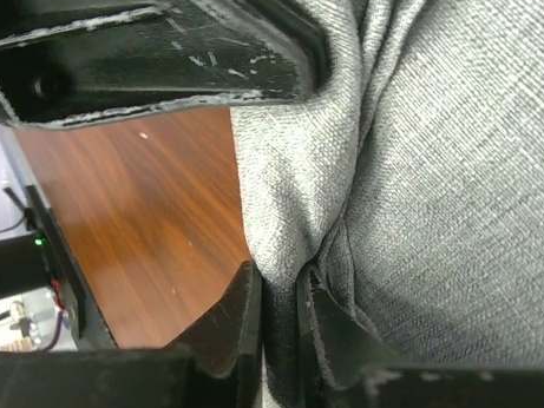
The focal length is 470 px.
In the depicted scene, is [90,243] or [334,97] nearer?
[334,97]

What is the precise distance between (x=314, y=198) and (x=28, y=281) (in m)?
0.473

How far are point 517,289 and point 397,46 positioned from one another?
0.199ft

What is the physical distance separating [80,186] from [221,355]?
1.148 ft

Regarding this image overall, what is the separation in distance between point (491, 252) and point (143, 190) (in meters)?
0.211

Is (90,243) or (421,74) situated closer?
(421,74)

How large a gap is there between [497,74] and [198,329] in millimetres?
78

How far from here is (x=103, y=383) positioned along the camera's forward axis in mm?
33

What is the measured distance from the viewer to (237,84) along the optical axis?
108 mm

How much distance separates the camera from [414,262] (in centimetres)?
11.9

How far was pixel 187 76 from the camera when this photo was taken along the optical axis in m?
0.112

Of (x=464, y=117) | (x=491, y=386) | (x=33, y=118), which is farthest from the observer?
(x=33, y=118)

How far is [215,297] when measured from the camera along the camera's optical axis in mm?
224

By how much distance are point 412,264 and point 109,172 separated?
0.822 ft

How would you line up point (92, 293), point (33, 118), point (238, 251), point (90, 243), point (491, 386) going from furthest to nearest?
point (92, 293), point (90, 243), point (238, 251), point (33, 118), point (491, 386)

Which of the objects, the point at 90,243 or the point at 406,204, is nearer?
the point at 406,204

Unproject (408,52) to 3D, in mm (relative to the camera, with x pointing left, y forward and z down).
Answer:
(-32, 108, -35)

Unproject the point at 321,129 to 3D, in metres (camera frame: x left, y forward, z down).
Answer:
(-0.012, 0.113, -0.018)

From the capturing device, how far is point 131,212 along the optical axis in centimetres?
29.9

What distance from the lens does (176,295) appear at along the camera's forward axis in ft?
0.864

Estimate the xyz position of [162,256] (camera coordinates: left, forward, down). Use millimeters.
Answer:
(63, 270, 31)

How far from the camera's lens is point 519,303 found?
0.098 meters

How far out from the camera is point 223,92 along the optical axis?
111 millimetres
